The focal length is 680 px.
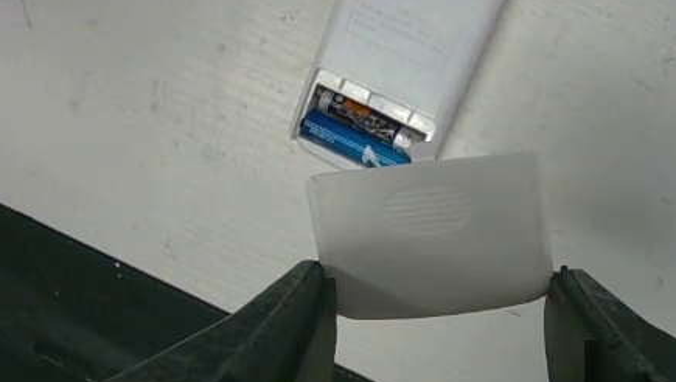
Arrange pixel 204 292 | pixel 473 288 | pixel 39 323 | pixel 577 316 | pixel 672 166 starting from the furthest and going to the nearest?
pixel 39 323 > pixel 204 292 > pixel 672 166 > pixel 473 288 > pixel 577 316

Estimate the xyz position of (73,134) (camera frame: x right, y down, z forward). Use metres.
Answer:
(-0.110, -0.024, 0.310)

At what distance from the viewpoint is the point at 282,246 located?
29.1 cm

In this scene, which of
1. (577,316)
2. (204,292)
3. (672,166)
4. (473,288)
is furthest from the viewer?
(204,292)

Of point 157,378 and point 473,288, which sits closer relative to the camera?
point 157,378

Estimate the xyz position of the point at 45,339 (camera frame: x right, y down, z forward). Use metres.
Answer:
(-0.134, 0.070, 0.341)

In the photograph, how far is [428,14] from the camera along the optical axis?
0.230 meters

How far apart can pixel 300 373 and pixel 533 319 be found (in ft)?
0.535

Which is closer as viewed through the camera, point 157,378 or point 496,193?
point 157,378

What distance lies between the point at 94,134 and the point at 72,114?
0.041 feet

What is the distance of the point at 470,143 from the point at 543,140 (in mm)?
28

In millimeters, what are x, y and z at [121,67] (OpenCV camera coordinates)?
(-86, -51, 294)

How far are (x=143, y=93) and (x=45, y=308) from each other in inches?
4.61

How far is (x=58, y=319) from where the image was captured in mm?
337

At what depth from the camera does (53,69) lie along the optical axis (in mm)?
305

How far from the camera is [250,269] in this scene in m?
0.298

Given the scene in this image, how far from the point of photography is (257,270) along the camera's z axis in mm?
297

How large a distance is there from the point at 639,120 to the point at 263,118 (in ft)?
0.479

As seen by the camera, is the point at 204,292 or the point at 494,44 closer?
the point at 494,44

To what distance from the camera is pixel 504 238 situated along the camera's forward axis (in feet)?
0.440

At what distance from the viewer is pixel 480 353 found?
27.3 centimetres

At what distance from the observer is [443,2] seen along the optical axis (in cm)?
22.8

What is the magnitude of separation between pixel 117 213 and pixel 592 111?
0.206 metres
